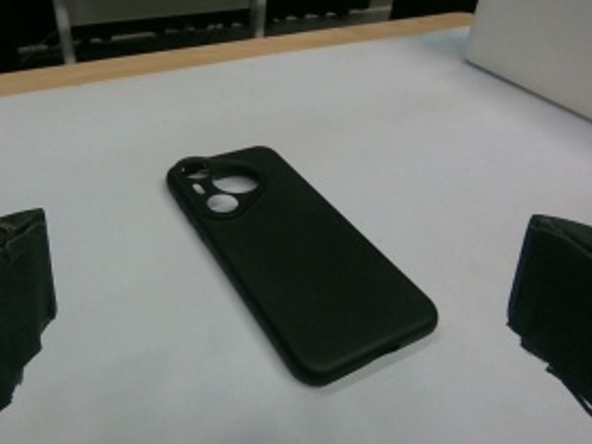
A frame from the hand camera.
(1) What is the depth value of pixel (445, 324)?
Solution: 23.1 centimetres.
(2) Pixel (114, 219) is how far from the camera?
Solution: 25.4 centimetres.
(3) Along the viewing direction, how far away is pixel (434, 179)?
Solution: 32.7 centimetres.
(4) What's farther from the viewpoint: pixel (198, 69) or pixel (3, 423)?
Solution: Pixel (198, 69).
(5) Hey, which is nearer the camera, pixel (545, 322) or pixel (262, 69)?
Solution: Pixel (545, 322).
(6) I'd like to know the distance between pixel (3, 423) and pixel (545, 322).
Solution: 18.0 centimetres.
